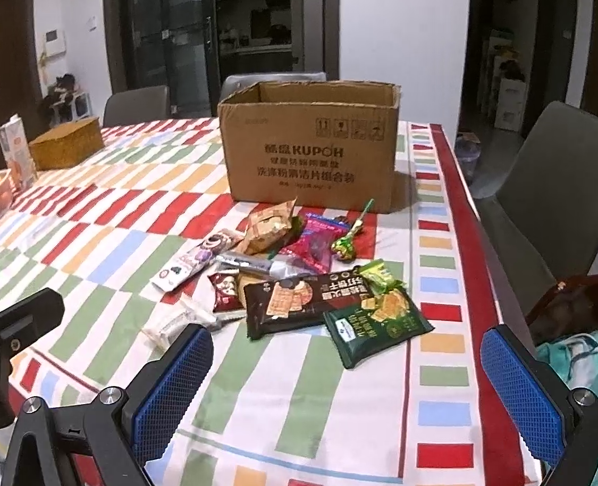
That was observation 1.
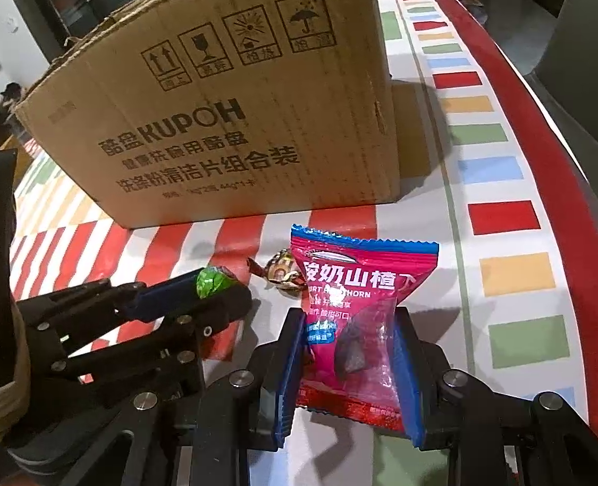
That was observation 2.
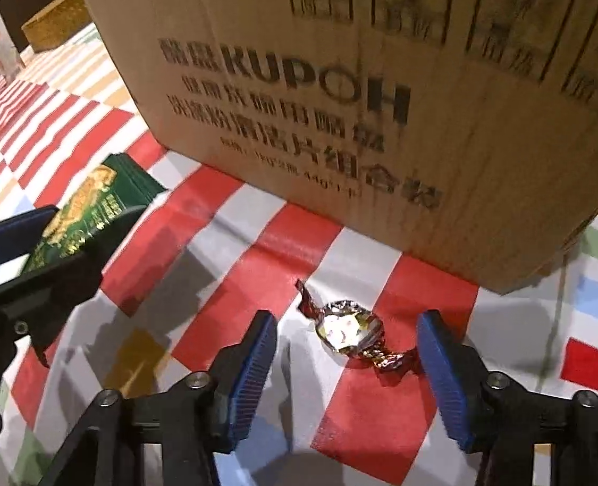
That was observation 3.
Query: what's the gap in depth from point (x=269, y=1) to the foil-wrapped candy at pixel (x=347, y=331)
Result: approximately 47 millimeters
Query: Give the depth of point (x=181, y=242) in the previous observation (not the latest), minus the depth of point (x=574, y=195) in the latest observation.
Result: 163 millimeters
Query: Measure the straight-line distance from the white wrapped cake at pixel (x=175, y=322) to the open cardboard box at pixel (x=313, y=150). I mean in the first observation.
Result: approximately 258 millimeters
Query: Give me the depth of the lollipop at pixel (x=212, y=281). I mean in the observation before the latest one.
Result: approximately 171 millimeters
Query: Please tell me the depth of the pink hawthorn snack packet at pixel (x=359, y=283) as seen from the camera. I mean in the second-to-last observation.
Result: approximately 113 millimeters
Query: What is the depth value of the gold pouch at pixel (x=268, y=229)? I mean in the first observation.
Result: approximately 361 millimeters
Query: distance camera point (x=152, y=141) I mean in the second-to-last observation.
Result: approximately 162 millimeters
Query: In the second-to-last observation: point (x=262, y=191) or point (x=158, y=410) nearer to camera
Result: point (x=158, y=410)
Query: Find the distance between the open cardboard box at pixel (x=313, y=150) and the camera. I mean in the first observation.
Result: approximately 397 millimeters
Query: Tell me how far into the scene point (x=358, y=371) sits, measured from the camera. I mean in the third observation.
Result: approximately 131 millimeters
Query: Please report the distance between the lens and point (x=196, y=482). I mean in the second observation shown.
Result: approximately 48 millimeters
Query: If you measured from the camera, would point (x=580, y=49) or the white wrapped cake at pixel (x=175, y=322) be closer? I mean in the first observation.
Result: the white wrapped cake at pixel (x=175, y=322)
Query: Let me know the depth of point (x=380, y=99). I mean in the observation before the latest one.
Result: approximately 127 millimeters
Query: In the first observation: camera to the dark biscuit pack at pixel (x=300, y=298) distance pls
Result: approximately 302 millimeters
